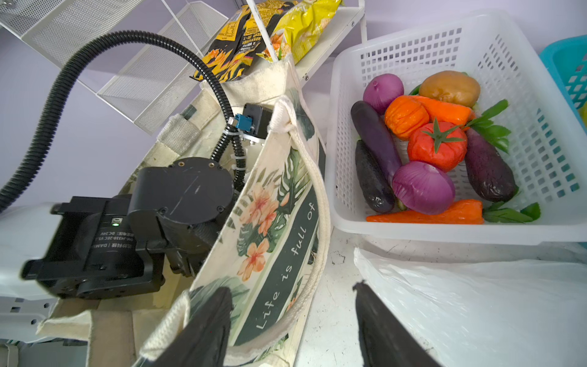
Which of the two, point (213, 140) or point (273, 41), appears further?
point (273, 41)

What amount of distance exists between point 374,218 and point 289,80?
23.4cm

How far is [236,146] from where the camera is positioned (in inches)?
7.90

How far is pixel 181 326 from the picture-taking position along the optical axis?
0.100 m

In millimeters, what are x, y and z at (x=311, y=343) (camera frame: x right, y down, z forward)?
(32, 224, 296)

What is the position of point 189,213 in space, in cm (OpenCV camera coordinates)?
(-6.6, 2.2, 13.5)

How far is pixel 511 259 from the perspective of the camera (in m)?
0.263

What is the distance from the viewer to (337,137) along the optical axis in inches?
13.12

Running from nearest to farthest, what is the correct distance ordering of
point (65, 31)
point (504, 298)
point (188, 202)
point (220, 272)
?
point (220, 272), point (188, 202), point (504, 298), point (65, 31)

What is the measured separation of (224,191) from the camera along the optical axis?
6.09 inches

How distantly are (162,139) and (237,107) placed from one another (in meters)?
0.095

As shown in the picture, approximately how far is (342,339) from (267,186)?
262 millimetres

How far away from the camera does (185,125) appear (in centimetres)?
24.7

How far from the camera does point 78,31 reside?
0.351m

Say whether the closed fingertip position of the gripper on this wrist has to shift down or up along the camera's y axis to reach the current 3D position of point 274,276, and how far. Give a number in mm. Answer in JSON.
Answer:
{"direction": "down", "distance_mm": 26}

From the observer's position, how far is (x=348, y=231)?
25.3 centimetres

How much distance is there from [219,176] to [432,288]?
0.257 meters

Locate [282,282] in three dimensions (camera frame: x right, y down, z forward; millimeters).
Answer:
(-6, 87, 181)

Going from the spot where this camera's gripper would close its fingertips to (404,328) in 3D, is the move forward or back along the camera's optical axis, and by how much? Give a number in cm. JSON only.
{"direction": "back", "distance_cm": 2.9}

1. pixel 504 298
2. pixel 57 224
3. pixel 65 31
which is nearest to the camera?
pixel 57 224

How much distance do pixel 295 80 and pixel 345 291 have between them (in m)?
0.283

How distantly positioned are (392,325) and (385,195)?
268mm

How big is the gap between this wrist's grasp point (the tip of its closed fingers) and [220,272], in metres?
0.044

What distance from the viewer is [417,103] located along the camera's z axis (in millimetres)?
328

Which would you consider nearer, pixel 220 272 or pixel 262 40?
pixel 220 272

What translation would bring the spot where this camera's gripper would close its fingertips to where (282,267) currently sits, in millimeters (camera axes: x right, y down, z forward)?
(-5, 23, 86)

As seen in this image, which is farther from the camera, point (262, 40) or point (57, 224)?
point (262, 40)
